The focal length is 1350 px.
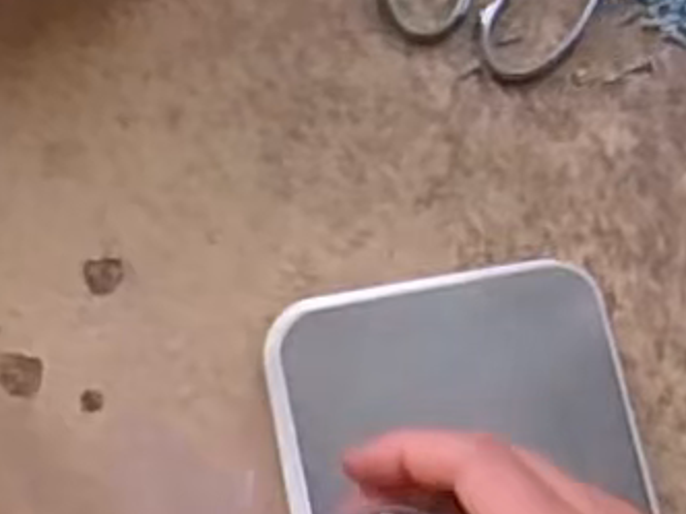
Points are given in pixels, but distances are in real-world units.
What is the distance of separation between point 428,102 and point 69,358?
0.641 ft

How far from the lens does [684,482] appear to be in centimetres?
59.2

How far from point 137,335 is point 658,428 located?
22.6 cm

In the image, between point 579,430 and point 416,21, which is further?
point 416,21

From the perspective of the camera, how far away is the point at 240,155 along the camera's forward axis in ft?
1.949

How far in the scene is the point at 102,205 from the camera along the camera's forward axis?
58.5 centimetres

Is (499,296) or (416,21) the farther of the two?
(416,21)

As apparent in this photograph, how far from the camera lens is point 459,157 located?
1.983 feet

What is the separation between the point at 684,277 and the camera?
1.995ft

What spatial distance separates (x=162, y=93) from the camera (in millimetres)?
596

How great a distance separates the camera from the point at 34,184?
584 millimetres

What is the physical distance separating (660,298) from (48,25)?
0.297 m

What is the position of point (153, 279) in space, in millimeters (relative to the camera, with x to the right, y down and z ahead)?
(-82, 10, 580)

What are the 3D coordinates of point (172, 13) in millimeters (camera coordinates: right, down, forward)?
(-77, -111, 602)

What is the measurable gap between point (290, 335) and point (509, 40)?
0.582 ft

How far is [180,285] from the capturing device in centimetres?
58.0

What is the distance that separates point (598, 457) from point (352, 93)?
0.617 ft

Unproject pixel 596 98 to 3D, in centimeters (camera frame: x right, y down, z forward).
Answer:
(11.5, -7.3, 61.9)

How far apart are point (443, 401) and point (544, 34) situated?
7.16 inches

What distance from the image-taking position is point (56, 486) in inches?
22.24
